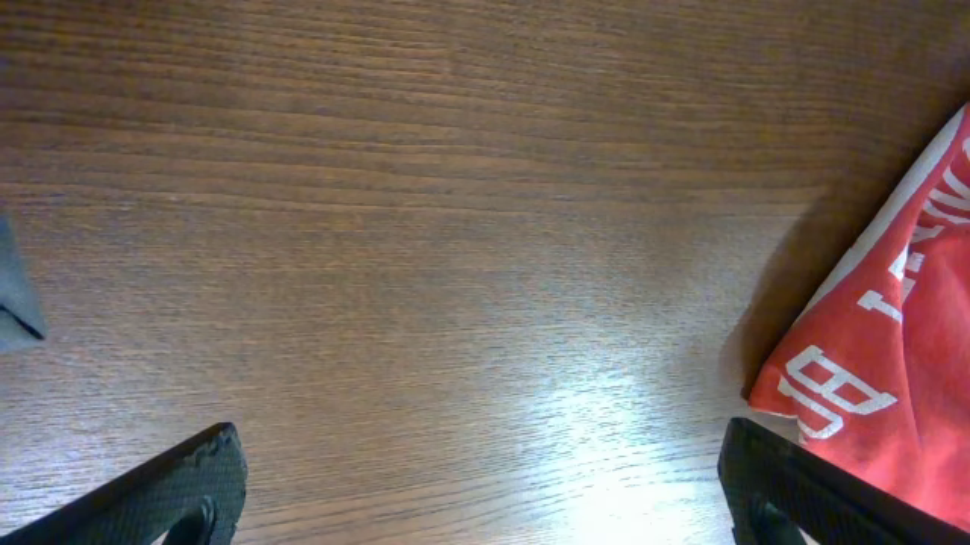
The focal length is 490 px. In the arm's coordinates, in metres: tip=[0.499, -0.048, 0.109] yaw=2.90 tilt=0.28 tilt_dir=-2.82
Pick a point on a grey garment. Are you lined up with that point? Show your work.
Grey garment: at (18, 288)
Where the gripper would land: (417, 271)
Offset right in the image ~ -0.101 m
Offset up in the image ~ 0.020 m (measured parallel to the ground, though from here the point appears below the landing spot)
Image right, in the arm's axes = (cos(yaw), sin(yaw)) = (cos(2.90), sin(2.90)) = (-0.971, 0.239)
Image up, in the arm's axes = (-sin(yaw), cos(yaw)) = (-0.239, -0.971)
Move = offset right * image right + offset up * image up = -0.101 * (-0.971, 0.239) + 0.020 * (-0.239, -0.971) = (0.093, -0.044) m
Goal = tip + move = (0.499, -0.048) + (0.093, -0.044) = (0.592, -0.092) m
Length of the move = sqrt(0.093**2 + (-0.044)**2) = 0.103 m
Lined up (within 0.02 m)? 0.103 >= 0.02, so no
